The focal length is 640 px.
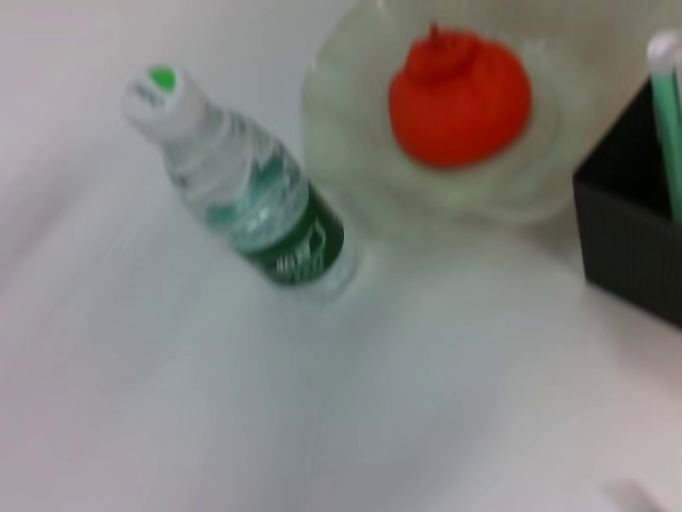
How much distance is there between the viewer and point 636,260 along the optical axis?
28.6cm

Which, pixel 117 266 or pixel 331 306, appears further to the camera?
pixel 117 266

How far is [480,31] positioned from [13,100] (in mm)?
451

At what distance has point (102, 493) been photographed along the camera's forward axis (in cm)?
40.0

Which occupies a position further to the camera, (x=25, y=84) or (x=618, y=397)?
(x=25, y=84)

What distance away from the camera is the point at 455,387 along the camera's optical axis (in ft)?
1.149

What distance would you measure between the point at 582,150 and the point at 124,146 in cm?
36.0

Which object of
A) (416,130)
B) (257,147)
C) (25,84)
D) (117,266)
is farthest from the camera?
(25,84)

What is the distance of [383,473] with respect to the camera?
344 millimetres

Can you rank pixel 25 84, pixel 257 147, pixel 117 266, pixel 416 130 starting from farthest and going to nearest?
pixel 25 84 → pixel 117 266 → pixel 416 130 → pixel 257 147

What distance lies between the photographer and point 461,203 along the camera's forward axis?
397mm

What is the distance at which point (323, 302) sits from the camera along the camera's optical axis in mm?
404

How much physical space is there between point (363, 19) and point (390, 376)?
0.234 m

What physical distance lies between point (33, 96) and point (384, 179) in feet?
1.297

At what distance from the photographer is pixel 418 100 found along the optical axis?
1.255 ft

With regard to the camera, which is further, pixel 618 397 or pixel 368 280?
pixel 368 280

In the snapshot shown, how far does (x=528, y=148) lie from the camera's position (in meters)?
0.399

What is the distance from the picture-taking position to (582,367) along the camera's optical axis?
33.2 centimetres

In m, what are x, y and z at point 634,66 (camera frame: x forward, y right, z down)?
(0.366, 0.161, -0.107)

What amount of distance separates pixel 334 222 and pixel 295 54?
8.11 inches

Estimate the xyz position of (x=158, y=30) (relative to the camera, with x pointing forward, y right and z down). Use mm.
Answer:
(596, -174, -208)

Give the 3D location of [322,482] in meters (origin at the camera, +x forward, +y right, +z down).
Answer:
(0.353, -0.014, 0.122)

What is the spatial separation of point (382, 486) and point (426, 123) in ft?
0.678
